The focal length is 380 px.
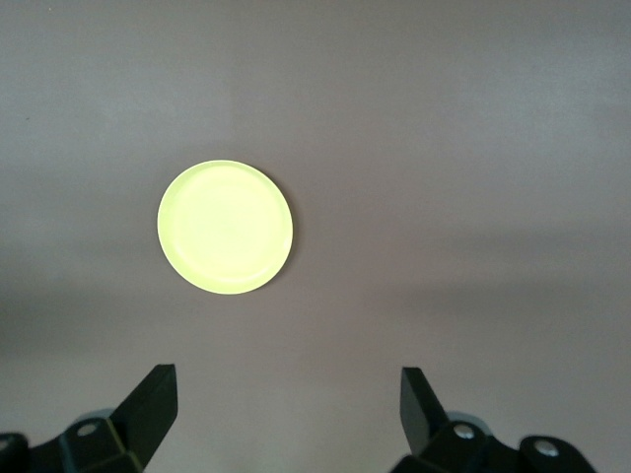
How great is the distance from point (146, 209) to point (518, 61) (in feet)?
1.730

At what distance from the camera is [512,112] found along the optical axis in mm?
487

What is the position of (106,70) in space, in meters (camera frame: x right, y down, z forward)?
(-0.278, -0.221, 0.497)

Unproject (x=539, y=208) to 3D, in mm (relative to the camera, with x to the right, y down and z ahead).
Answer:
(298, -40, 510)

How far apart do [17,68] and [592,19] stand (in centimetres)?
73.4

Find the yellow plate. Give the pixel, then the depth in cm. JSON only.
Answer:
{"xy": [225, 241], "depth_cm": 53.4}

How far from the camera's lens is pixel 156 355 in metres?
0.580

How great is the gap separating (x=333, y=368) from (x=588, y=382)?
0.376 meters

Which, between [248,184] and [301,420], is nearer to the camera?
[248,184]

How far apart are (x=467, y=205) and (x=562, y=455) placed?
0.455 metres

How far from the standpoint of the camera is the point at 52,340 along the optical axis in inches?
22.90

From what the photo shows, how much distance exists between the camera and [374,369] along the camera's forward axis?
0.568 metres

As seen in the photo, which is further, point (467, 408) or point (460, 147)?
point (467, 408)

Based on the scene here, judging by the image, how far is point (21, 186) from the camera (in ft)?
1.751

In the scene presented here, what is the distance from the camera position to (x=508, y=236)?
1.704ft

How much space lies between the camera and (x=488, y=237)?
521 millimetres

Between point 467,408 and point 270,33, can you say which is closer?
point 270,33

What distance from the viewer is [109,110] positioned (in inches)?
19.98
